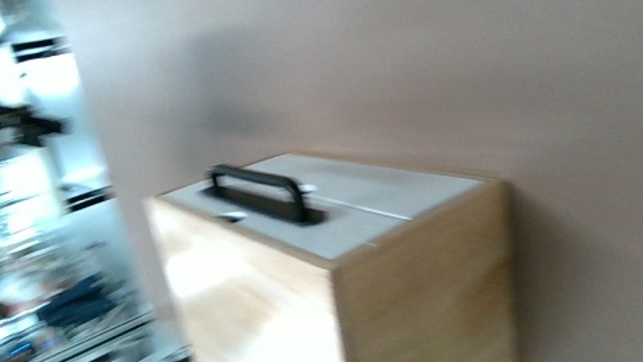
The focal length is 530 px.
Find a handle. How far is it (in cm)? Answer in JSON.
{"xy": [297, 212], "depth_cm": 45.0}
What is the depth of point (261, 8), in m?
0.671
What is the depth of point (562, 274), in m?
0.452
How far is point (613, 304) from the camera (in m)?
0.424
